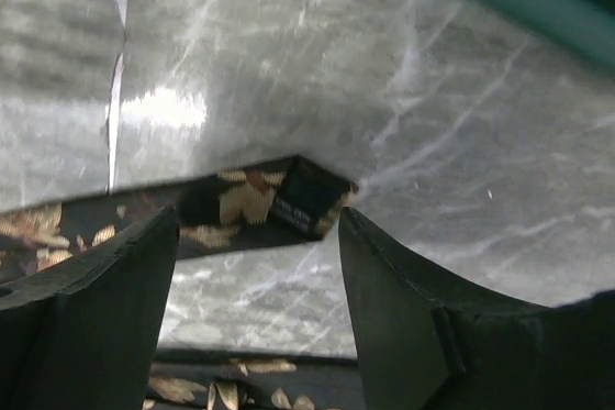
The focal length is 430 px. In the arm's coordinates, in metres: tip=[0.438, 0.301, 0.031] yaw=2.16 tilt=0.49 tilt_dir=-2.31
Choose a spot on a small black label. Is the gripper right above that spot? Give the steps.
Small black label: at (299, 199)
Going straight down, the gripper lands at: (259, 210)
Offset right in the image: about 0.014 m
Offset up in the image: about 0.005 m
Image right, in the arm's axes = (cos(yaw), sin(yaw)) = (cos(2.16), sin(2.16)) = (-0.556, 0.831)
Image up, in the arm's axes = (-sin(yaw), cos(yaw)) = (-0.831, -0.556)
Move = offset right * image right + offset up * image up = 0.014 * (-0.556, 0.831) + 0.005 * (-0.831, -0.556) = (-0.012, 0.009) m
New position = tip + move = (0.438, 0.301) + (-0.012, 0.009) = (0.426, 0.310) m
Length of the move = sqrt((-0.012)^2 + 0.009^2) = 0.015 m
Lined up (within 0.02 m)? 0.015 < 0.02, so yes
